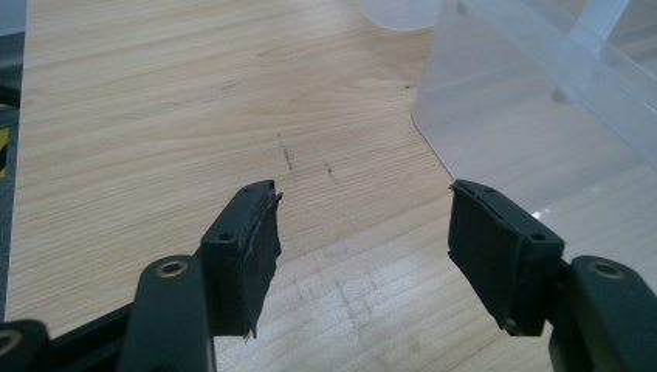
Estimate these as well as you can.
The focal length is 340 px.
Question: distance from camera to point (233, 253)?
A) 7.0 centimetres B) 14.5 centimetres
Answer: A

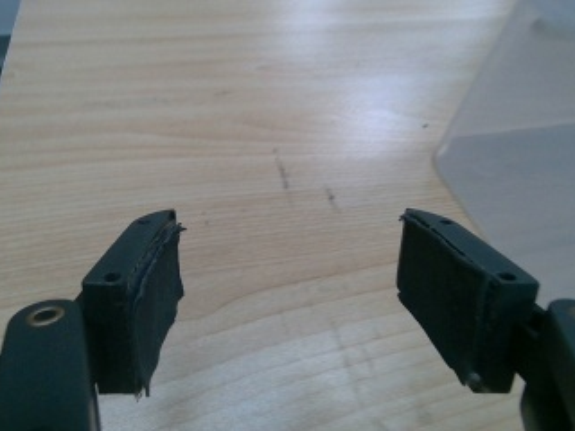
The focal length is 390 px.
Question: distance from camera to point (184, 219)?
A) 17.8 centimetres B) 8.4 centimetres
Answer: A

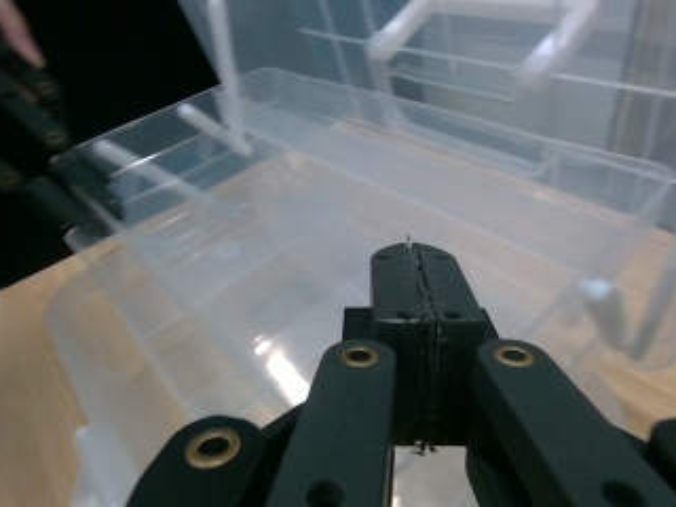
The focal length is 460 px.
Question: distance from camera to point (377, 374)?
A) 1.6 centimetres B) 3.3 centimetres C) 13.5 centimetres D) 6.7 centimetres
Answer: D

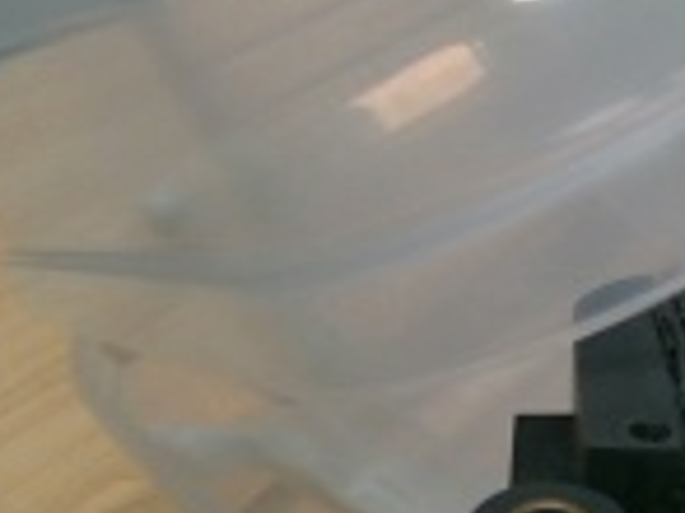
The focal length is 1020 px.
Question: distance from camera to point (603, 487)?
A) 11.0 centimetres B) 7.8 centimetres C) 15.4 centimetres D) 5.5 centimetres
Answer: B

